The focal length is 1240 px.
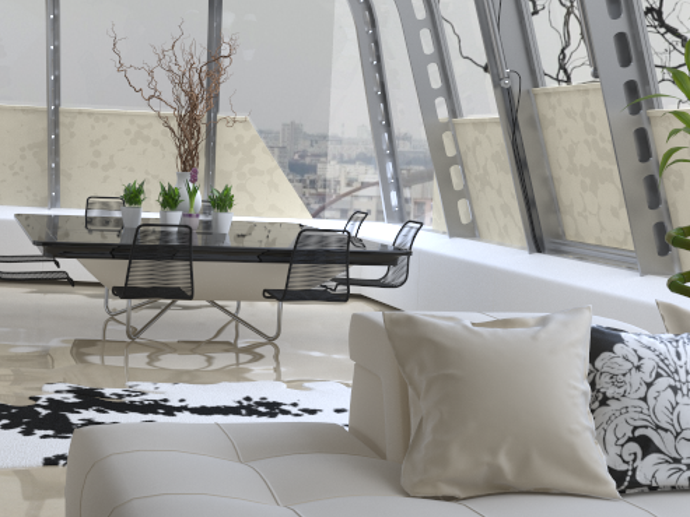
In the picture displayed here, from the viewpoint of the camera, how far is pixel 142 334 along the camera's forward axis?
9.05 metres

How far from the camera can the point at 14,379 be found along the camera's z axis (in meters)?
7.09

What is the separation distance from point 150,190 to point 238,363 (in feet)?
15.3

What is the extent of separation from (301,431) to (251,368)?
3980 millimetres

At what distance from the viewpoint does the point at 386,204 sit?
40.4 feet

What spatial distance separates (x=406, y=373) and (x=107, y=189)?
30.0 feet

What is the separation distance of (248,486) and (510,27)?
6.14 m

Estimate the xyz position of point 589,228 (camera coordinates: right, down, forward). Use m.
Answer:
(1.70, -0.21, 8.69)

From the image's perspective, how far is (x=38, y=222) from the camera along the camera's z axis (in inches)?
366

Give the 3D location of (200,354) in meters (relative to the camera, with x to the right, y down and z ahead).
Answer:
(-0.97, 0.64, 8.32)

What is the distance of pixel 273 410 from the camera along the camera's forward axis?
259 inches

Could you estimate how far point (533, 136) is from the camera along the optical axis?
8.98 m

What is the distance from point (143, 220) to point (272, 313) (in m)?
1.36

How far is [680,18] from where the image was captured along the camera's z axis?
7.07m

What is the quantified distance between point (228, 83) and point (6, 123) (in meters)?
2.22

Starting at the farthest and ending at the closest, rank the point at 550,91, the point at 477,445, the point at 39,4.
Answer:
the point at 39,4 → the point at 550,91 → the point at 477,445

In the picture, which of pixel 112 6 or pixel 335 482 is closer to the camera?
pixel 335 482

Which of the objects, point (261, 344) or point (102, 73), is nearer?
point (261, 344)

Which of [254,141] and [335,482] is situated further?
[254,141]

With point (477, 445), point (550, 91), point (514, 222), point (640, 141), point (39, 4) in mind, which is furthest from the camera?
point (39, 4)

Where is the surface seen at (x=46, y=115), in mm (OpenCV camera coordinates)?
(-2913, -1401, 11962)

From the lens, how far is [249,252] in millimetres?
7999

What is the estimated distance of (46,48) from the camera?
1150 cm
